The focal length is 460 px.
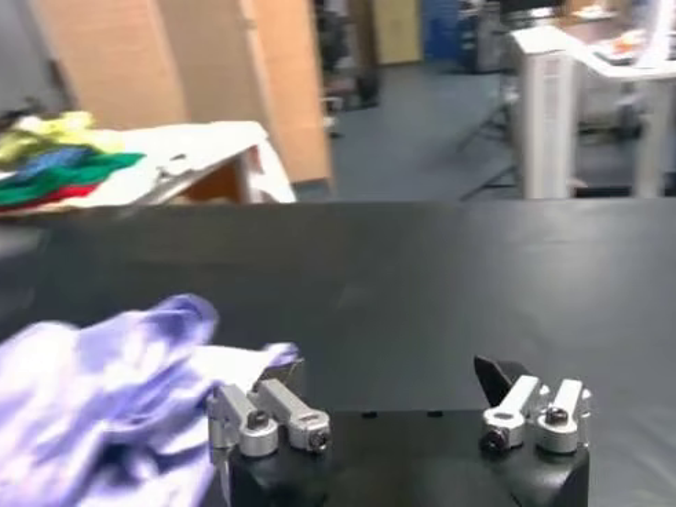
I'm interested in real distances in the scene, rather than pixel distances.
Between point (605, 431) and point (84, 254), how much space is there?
0.681 meters

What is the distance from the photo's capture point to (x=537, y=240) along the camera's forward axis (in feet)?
1.562

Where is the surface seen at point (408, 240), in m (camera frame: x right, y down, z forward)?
(0.084, -0.015, 0.531)

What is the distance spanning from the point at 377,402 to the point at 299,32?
240.2cm

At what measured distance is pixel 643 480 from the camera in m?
0.241

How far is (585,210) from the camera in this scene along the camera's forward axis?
0.512 m

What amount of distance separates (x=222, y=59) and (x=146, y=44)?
37.3 centimetres

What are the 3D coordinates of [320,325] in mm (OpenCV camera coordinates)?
(-16, 67, 424)

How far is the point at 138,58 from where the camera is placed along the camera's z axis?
7.672 feet

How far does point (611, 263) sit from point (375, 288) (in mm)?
231

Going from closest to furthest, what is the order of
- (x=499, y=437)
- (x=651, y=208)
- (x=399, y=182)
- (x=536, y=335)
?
(x=499, y=437), (x=536, y=335), (x=651, y=208), (x=399, y=182)

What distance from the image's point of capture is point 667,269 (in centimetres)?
39.3

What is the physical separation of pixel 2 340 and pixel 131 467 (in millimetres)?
296

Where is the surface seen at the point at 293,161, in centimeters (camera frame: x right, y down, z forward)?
(-24.3, -51.6, 260.0)

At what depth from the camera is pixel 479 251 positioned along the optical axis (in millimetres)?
480

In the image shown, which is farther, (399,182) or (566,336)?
(399,182)

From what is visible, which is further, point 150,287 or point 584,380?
point 150,287

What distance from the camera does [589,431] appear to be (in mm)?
273

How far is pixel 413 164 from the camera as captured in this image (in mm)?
3060

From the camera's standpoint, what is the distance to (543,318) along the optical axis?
37.0cm

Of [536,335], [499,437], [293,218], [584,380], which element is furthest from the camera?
[293,218]

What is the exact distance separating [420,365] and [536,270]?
0.166 meters

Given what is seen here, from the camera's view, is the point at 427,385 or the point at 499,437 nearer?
the point at 499,437
